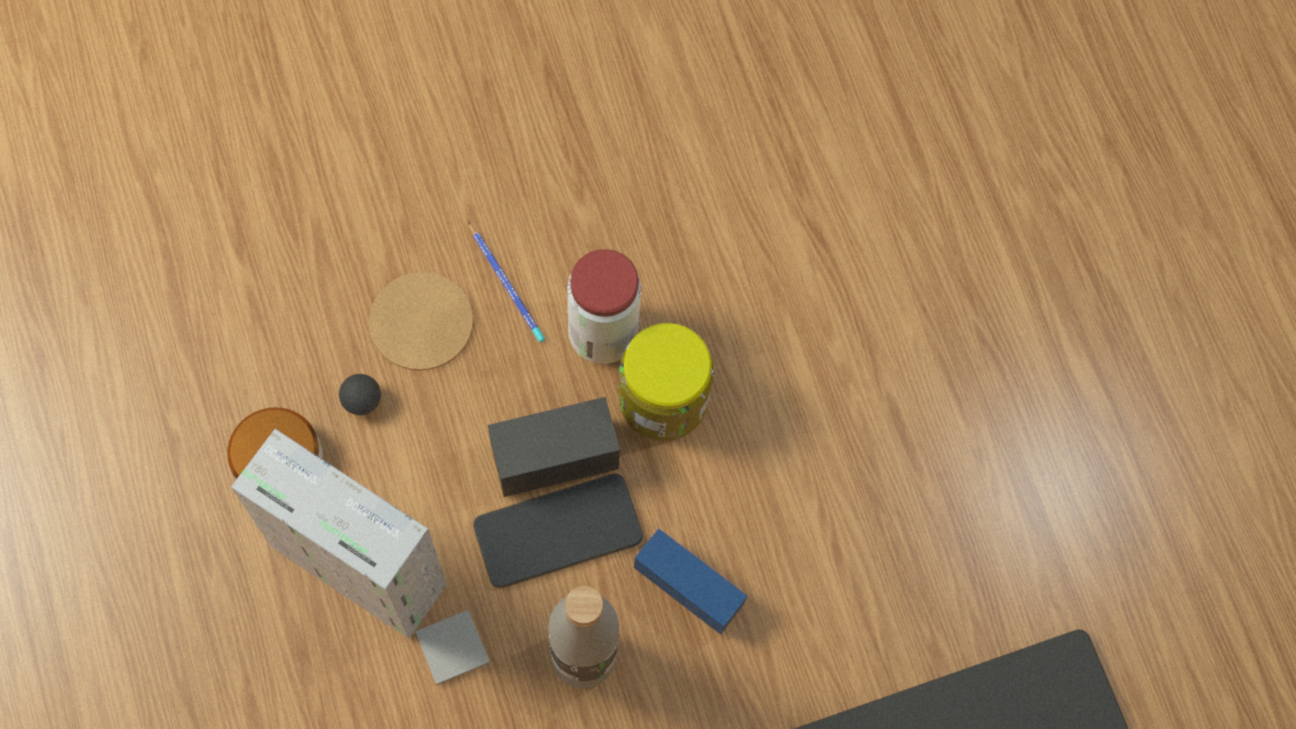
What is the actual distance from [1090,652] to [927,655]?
0.489ft

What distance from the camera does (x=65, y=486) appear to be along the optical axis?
1.747 m

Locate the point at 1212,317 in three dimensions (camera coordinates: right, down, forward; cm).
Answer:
(55.7, -4.6, 184.1)

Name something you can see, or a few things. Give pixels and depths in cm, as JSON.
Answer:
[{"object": "phone", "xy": [557, 530], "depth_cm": 174.0}, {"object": "bottle", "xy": [583, 638], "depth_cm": 154.1}]

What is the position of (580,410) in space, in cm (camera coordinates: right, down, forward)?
(-6.2, 4.2, 172.0)

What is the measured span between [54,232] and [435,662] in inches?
22.64

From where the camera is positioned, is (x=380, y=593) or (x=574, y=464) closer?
(x=380, y=593)

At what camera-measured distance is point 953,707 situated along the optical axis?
1694 mm

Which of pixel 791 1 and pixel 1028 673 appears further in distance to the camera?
pixel 791 1

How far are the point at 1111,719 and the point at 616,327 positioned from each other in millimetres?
575

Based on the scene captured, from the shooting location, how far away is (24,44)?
189.6cm

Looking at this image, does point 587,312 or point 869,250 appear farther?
point 869,250

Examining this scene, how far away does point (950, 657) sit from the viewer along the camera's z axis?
1721mm

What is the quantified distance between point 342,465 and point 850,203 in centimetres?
56.5

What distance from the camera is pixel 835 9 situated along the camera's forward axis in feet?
6.366

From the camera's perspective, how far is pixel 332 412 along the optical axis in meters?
1.779

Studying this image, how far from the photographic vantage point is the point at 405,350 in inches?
70.78

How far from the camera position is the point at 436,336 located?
1804 mm
